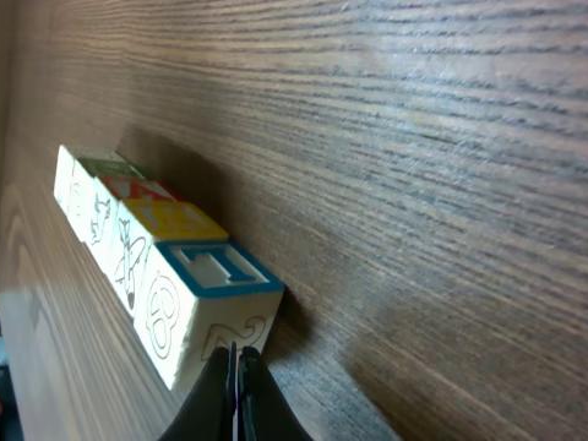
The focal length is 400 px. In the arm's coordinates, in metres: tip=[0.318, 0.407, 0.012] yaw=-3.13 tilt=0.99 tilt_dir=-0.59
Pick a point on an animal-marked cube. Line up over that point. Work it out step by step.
Animal-marked cube: at (211, 293)
Going straight down, the gripper lands at: (301, 350)
Gap right in the image ≈ -0.007 m
Gap up in the image ≈ 0.016 m
Image right, in the arm's axes = (cos(yaw), sin(yaw)) = (cos(-3.13), sin(-3.13)) = (-1.000, -0.012)
Image up, in the arm's axes = (-sin(yaw), cos(yaw)) = (0.012, -1.000)
Move = gap right × image right + gap up × image up = -0.007 × (-1.000, -0.012) + 0.016 × (0.012, -1.000) = (0.007, -0.016) m
New position = tip + move = (0.318, 0.407) + (0.007, -0.016) = (0.325, 0.391) m
Distance to move = √(0.007² + (-0.016)²) = 0.017 m
Lined up before the move (within 0.02 m)? 0.017 < 0.02, so yes
